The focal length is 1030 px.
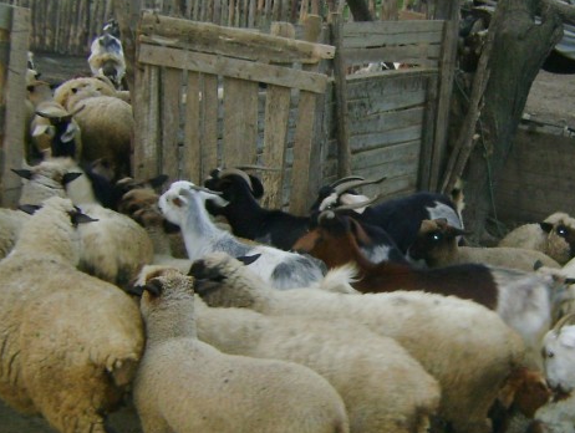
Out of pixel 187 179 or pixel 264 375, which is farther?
pixel 187 179

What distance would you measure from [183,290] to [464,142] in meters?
5.61

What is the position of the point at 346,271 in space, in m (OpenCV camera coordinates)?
(0.40, 0.37, 6.89)

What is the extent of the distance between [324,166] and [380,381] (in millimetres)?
3768

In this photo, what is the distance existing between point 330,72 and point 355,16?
4.64 meters

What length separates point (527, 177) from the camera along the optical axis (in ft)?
39.7

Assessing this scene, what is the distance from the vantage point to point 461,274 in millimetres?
6807

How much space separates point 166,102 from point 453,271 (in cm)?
301

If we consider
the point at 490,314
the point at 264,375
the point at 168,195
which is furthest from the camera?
the point at 168,195

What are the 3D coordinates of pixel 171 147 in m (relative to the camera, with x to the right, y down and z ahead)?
(-0.94, -0.56, 8.71)

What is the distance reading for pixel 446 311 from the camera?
19.7 ft

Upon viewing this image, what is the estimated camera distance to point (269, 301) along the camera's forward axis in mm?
6364

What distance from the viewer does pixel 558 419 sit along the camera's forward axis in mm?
6524

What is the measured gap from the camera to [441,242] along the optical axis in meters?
8.19

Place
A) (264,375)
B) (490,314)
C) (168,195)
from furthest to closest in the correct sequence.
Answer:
1. (168,195)
2. (490,314)
3. (264,375)

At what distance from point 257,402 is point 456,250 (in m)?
3.78

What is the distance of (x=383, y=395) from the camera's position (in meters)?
5.31

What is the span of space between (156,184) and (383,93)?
2.52 meters

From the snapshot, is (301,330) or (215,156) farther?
(215,156)

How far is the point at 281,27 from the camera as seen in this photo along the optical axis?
887cm

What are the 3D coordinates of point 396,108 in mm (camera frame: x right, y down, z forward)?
(1037, -1020, 9809)

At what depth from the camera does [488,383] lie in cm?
594
